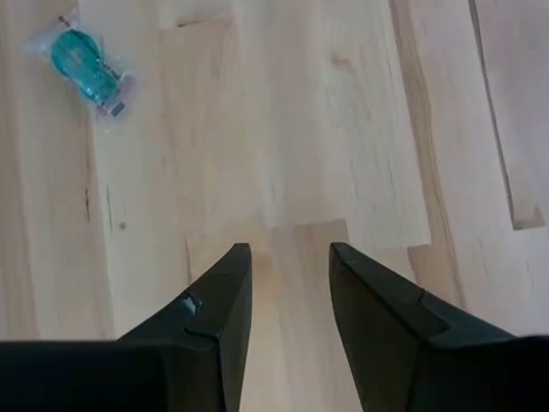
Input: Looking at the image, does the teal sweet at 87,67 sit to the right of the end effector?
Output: no
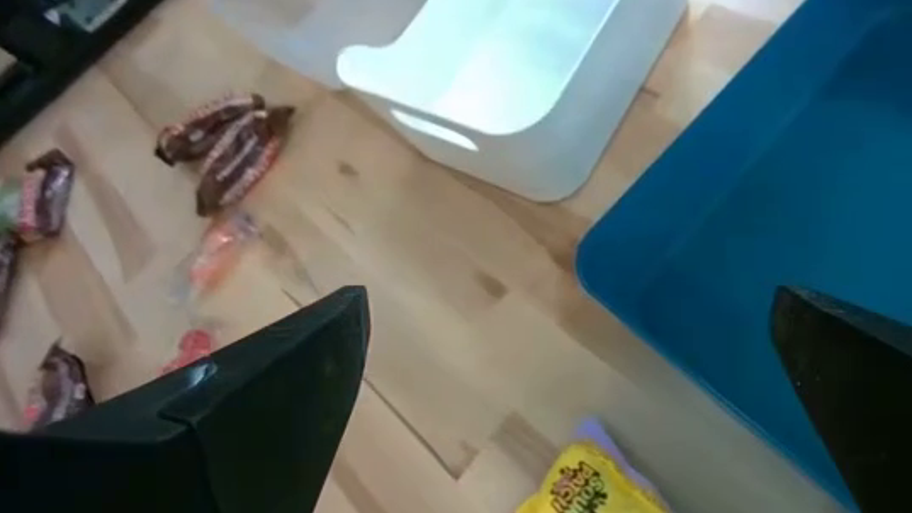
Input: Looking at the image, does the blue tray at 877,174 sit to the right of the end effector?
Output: yes
